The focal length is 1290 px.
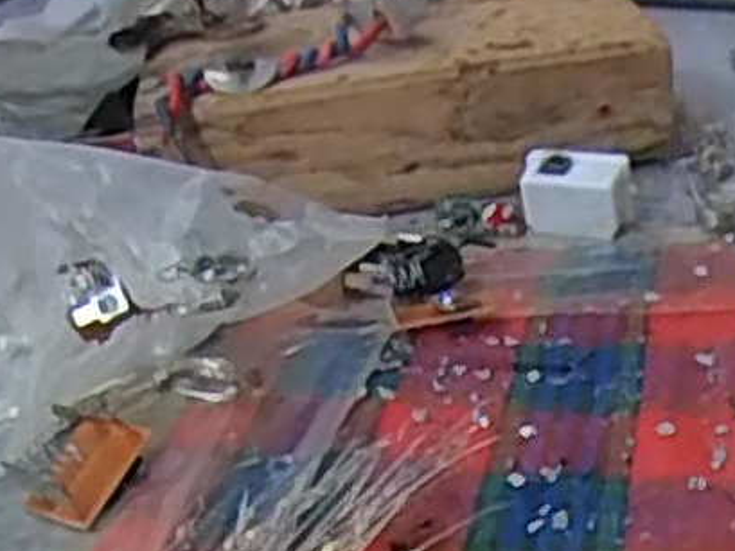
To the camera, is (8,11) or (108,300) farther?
(8,11)

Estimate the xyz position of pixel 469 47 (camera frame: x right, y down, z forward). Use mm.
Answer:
(28, -63, 355)

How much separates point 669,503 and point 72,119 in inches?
10.82

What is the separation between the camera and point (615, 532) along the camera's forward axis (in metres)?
0.221

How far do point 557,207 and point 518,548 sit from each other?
128 mm

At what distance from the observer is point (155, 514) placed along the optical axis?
0.772 ft

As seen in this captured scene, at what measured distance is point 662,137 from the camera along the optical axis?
356 millimetres

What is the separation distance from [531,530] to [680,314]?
77mm

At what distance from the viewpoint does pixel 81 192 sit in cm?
27.3

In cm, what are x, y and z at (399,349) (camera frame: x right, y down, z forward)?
(0.7, 1.6, 28.1)

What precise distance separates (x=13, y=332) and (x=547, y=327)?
0.122 metres

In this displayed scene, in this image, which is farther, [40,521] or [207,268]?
[207,268]

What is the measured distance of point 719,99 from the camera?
1.329ft

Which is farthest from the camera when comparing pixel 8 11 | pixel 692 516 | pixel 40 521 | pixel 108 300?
pixel 8 11

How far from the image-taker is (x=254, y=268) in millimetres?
273

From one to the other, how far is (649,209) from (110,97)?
7.42 inches

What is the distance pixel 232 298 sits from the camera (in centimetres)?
27.2

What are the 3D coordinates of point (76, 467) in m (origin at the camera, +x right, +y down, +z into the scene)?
(-0.055, 0.036, 0.249)

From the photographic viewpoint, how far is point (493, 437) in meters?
0.250

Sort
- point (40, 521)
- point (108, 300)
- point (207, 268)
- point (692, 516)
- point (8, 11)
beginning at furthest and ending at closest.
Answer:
point (8, 11) > point (108, 300) > point (207, 268) > point (40, 521) > point (692, 516)

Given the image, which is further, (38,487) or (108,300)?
(108,300)

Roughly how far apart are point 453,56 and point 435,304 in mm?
92

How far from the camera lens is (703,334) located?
0.897ft
